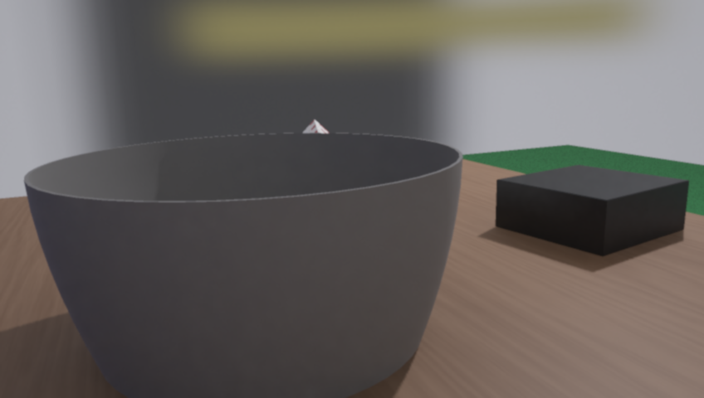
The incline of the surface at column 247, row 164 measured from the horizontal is 84°.
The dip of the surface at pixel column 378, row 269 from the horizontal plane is 81°.
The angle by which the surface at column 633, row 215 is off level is 90°.
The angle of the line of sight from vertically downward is 77°.
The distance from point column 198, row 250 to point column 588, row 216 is 37 centimetres.
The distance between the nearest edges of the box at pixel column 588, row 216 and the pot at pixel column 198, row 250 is 17 centimetres.
